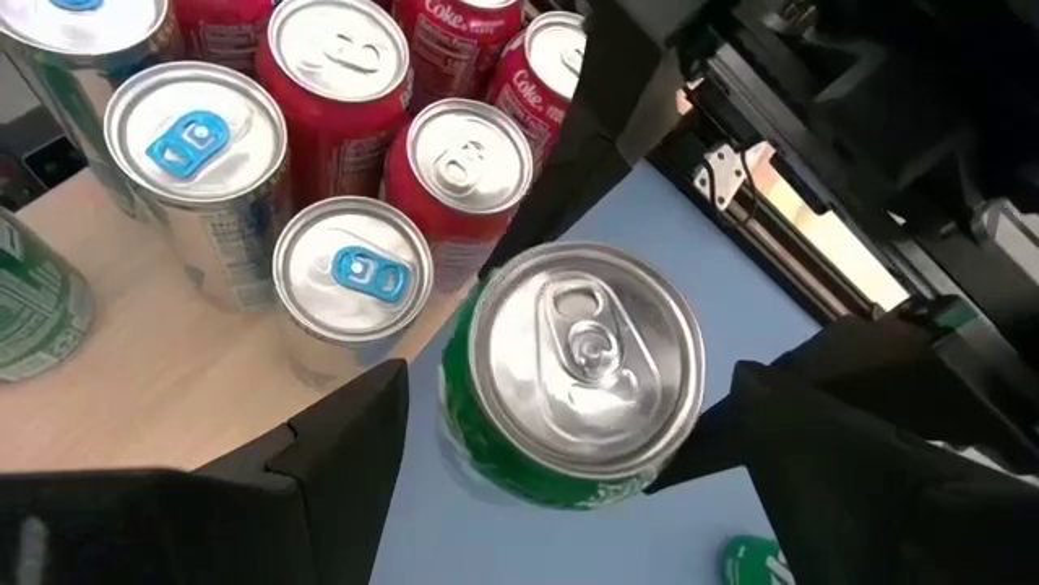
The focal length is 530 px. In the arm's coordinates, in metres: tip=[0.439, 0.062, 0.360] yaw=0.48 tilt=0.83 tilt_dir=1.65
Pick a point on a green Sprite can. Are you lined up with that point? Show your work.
Green Sprite can: at (572, 368)
Spot straight below the gripper: (564, 389)
Error right in the picture ≈ 0.002 m
Error up in the picture ≈ 0.004 m
Picture right, in the arm's axes = (cos(yaw), sin(yaw)) = (cos(0.48), sin(0.48)) = (0.887, 0.462)
Picture up, in the arm's axes = (-sin(yaw), cos(yaw)) = (-0.462, 0.887)
Move = error right × picture right + error up × picture up = 0.002 × (0.887, 0.462) + 0.004 × (-0.462, 0.887) = (0.000, 0.004) m
New position = tip + move = (0.439, 0.062) + (0.000, 0.004) = (0.439, 0.066) m
Distance to move = √(0.000² + 0.004²) = 0.004 m
Lined up (within 0.02 m)? 0.004 < 0.02, so yes
